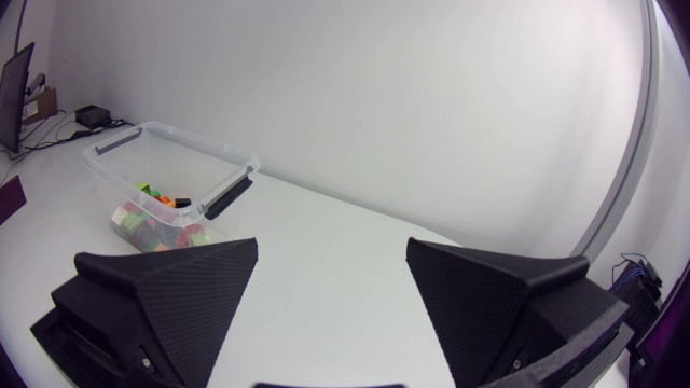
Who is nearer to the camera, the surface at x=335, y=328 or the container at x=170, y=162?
The surface at x=335, y=328, it seems.
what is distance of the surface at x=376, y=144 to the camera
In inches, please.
The surface at x=376, y=144 sits about 23.1 in away.
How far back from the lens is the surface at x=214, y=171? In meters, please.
It's roughly 0.384 m from the lens.
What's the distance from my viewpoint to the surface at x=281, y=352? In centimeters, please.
Roughly 26.9 cm.
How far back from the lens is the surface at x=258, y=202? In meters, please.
0.553 m, roughly.
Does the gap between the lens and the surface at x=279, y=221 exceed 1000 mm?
Nope.
